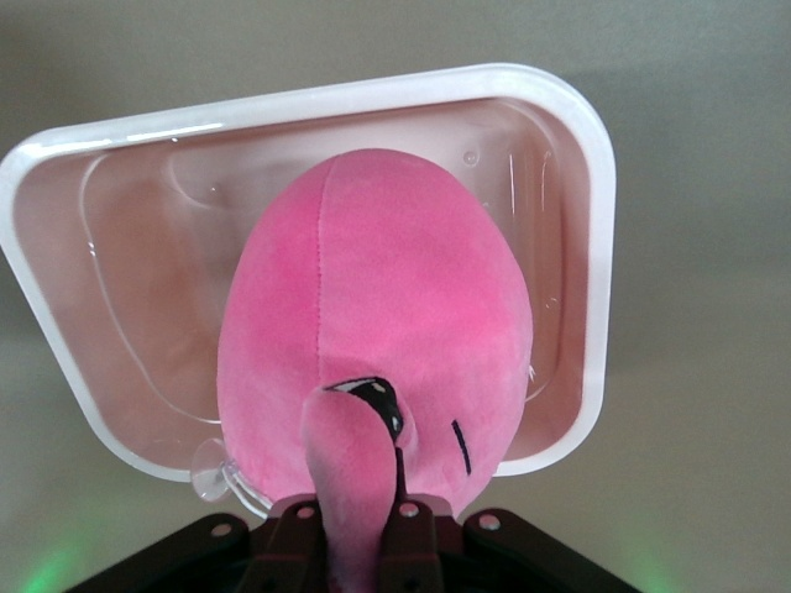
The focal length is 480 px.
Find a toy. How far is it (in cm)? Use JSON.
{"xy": [377, 334], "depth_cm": 16.3}
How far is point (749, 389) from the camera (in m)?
0.414
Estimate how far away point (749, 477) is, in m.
0.453
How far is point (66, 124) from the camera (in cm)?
36.3
